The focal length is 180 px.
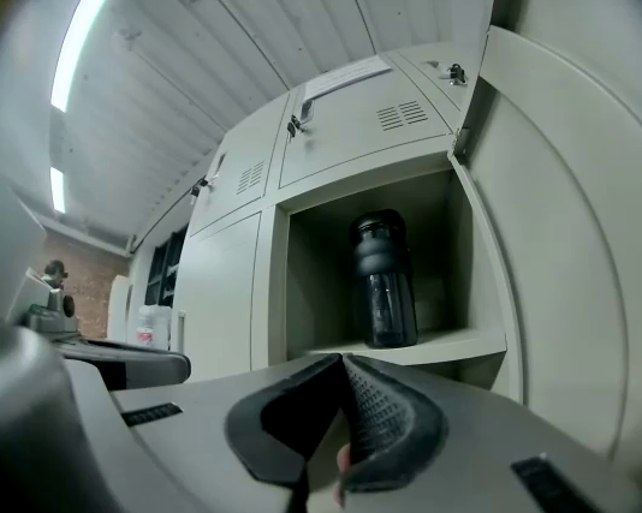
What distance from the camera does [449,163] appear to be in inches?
7.05

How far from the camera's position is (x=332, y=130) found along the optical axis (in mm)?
278

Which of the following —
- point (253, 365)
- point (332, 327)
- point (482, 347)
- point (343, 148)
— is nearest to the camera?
point (482, 347)

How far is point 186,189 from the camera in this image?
1.931 meters

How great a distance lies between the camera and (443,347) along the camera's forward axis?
0.161 m

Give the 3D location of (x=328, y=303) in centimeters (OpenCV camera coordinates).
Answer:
(1.3, 8.4, 31.7)

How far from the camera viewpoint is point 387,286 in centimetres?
22.6

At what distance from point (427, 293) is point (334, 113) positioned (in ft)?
1.662

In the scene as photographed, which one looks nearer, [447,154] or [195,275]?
[447,154]

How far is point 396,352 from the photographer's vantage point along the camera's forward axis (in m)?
0.183

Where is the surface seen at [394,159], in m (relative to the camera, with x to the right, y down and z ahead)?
(0.089, -0.121, 0.198)

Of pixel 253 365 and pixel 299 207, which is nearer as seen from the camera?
pixel 253 365

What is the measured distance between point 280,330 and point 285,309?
29mm

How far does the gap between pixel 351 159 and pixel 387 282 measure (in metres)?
0.176

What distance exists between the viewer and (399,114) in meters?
0.222

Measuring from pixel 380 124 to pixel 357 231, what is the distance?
17.0 cm

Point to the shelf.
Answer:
[434,345]

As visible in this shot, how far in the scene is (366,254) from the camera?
25.0cm
